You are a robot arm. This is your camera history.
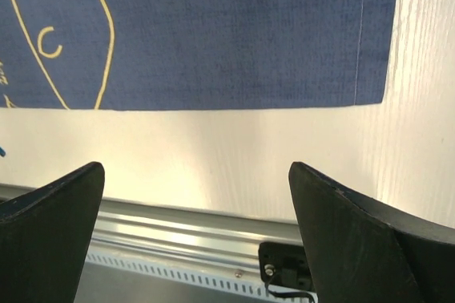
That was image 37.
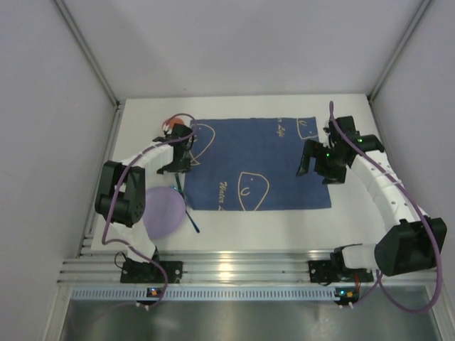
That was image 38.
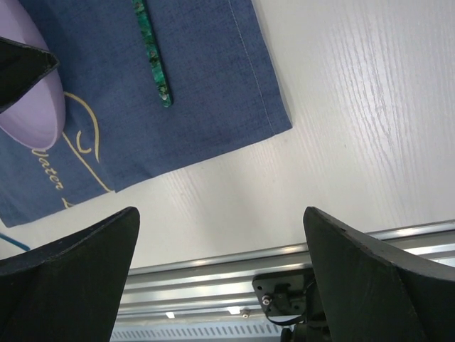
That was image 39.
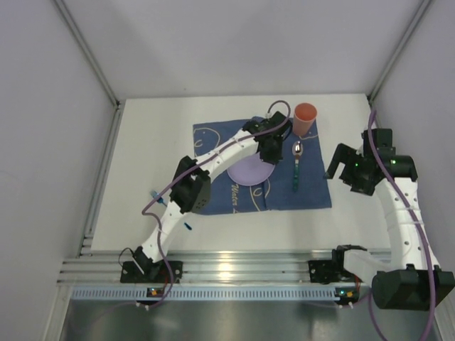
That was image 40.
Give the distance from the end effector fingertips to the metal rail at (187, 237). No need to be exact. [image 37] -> 12 inches
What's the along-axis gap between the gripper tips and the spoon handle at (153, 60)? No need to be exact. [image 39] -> 8 inches
